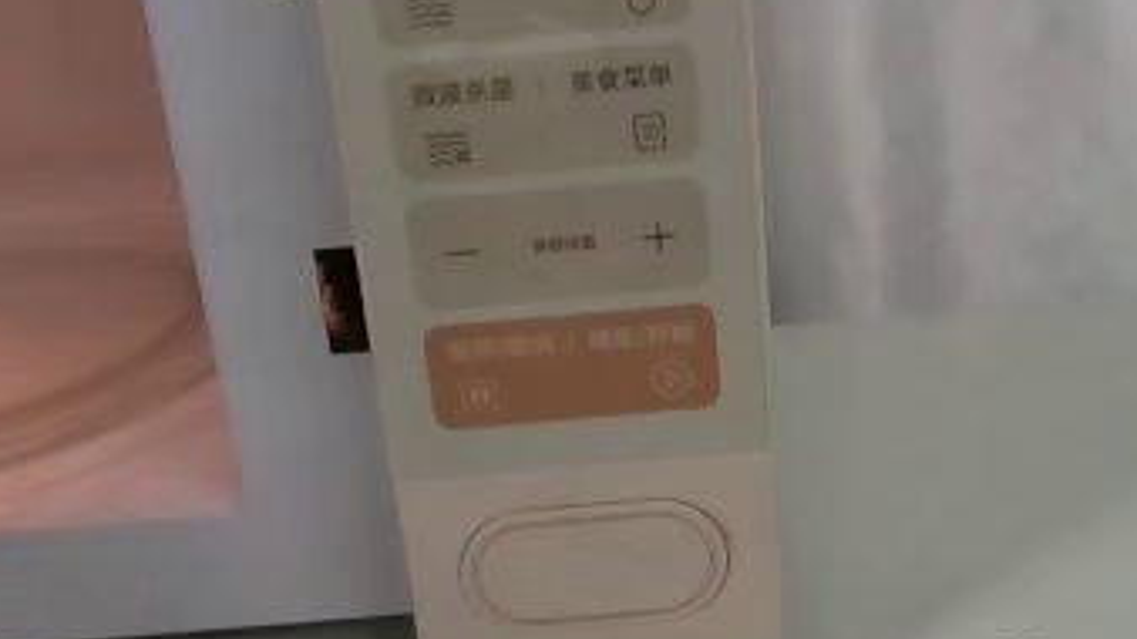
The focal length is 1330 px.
The wide blank cream button seen at [624, 559] length, in inches? 2 inches.
what depth is the wide blank cream button seen at [624, 559] at
Give it in inches. 11 inches.
